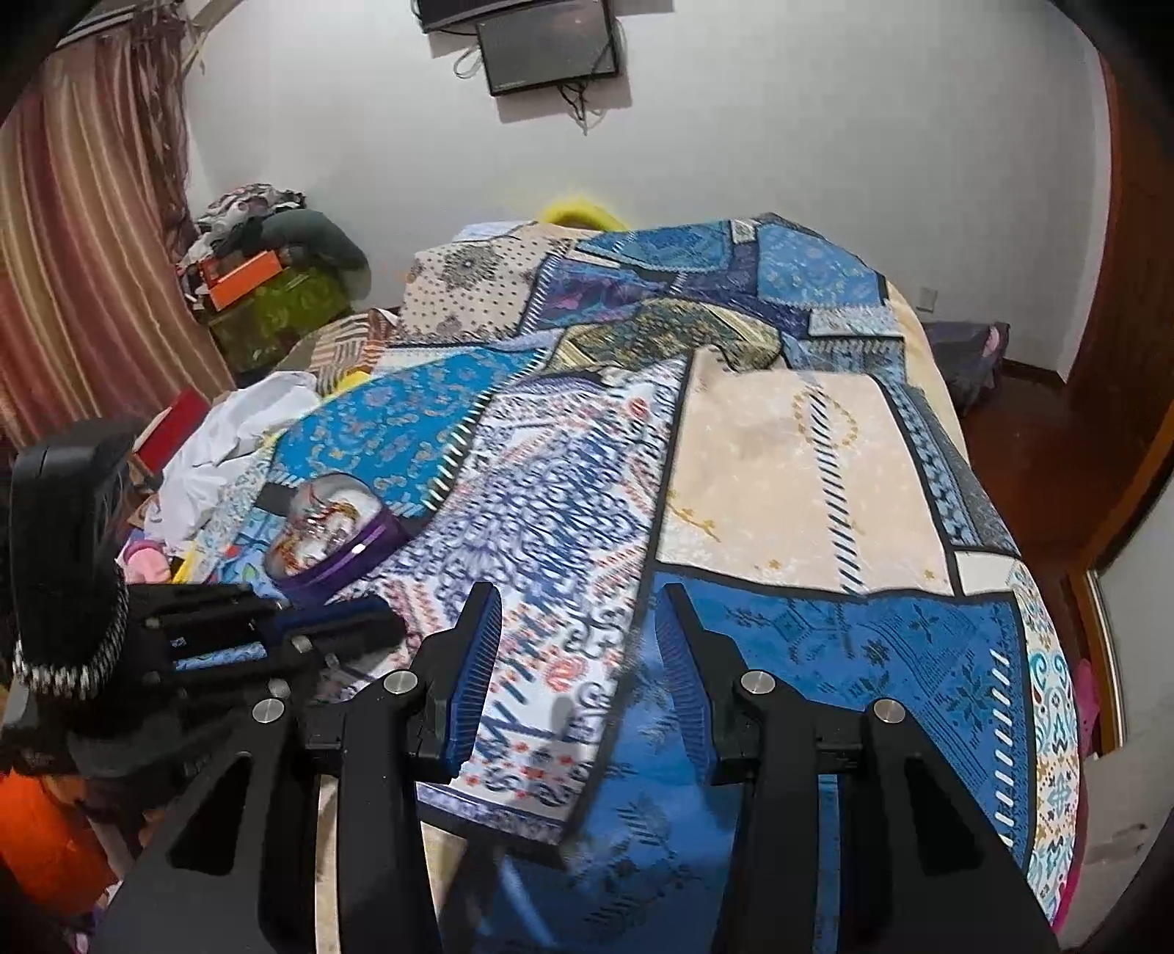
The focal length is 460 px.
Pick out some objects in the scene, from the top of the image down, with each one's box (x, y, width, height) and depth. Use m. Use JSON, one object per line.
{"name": "blue patchwork bedspread", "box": [205, 216, 874, 737], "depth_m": 0.272}
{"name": "white cloth", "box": [451, 220, 82, 23], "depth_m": 0.713}
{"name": "orange box", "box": [209, 251, 73, 59], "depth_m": 1.150}
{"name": "white cloth", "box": [144, 371, 177, 183], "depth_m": 0.695}

